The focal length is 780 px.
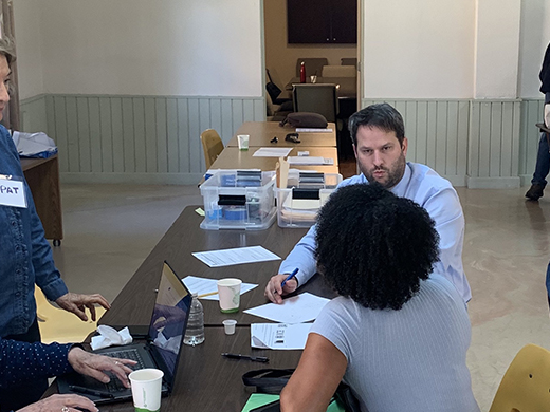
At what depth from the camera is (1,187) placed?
234cm

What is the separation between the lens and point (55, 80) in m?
8.20

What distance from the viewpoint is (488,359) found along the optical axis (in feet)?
12.7

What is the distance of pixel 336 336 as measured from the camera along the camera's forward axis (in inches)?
64.4

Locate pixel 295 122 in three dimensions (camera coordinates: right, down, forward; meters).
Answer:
(0.17, -0.71, 6.55)

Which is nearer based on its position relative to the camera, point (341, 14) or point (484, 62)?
point (484, 62)

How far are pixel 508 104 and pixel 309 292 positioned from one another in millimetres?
5687

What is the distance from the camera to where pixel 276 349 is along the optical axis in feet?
7.20

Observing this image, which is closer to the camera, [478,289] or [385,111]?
[385,111]

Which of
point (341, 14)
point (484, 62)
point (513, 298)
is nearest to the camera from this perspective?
point (513, 298)

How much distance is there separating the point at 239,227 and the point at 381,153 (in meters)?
1.02

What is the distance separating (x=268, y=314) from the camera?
247cm

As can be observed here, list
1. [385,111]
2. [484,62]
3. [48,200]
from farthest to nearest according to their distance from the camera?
1. [484,62]
2. [48,200]
3. [385,111]

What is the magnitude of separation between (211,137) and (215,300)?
3620mm

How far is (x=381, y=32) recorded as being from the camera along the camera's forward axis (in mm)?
7831

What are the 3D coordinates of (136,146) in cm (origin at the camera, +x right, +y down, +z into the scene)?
(-145, -63, 826)

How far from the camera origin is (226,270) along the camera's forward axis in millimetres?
2937

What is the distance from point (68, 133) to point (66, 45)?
35.9 inches

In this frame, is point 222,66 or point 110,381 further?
point 222,66

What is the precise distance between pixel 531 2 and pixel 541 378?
6437 mm

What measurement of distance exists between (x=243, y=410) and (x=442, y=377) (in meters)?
0.48

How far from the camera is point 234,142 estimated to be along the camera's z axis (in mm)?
5928

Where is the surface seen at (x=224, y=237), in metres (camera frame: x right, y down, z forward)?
(-0.22, 0.14, 3.43)
